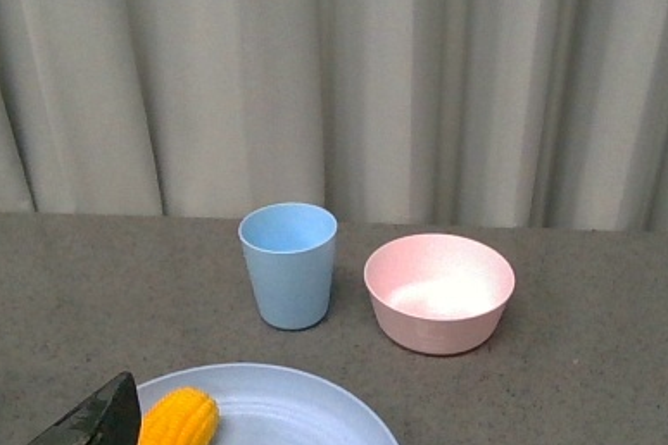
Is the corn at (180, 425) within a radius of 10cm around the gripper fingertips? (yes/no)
No
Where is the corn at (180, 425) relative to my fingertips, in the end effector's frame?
Left 11.2cm, down 23.8cm, forward 22.6cm
